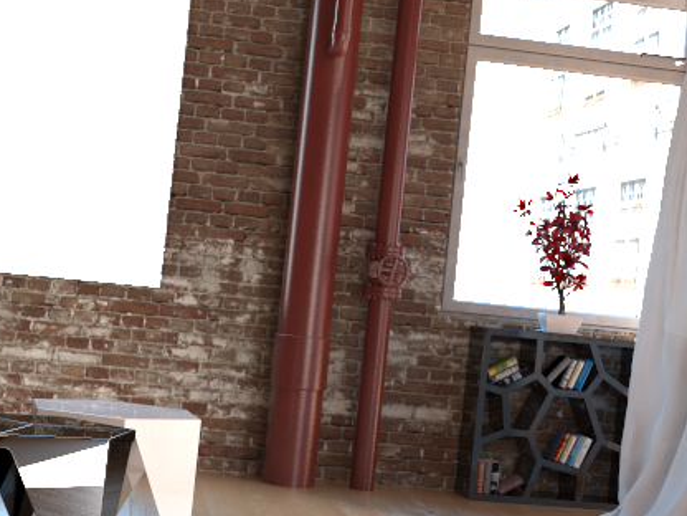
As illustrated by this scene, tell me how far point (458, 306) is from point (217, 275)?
1.25m

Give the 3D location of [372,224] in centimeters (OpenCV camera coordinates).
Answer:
(15, -17, 734)

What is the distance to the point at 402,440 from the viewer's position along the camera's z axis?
7.36 metres

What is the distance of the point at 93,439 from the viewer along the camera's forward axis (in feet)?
13.2

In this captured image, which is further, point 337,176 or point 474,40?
point 474,40

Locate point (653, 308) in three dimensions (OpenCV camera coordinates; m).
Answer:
(1.32, 0.21, 6.15)

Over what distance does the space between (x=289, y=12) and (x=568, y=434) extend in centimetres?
252

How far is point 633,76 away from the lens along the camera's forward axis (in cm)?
763

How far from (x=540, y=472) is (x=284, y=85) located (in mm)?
2368

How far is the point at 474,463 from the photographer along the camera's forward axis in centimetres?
711

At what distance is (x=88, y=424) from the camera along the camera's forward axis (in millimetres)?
4360

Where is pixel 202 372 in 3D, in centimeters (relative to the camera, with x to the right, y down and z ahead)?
(-69, 57, 722)

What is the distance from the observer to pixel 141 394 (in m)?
7.17

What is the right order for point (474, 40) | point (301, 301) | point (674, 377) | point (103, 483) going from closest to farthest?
point (103, 483) < point (674, 377) < point (301, 301) < point (474, 40)

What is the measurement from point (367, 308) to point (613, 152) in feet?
5.26

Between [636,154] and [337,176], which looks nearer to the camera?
[337,176]

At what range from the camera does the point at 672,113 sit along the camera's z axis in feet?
25.2

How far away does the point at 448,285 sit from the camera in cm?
748

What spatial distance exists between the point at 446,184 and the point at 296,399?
1.36 metres

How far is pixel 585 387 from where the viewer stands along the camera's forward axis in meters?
7.23

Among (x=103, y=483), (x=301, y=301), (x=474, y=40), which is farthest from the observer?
(x=474, y=40)

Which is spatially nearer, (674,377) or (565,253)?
(674,377)

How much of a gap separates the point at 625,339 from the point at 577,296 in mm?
350
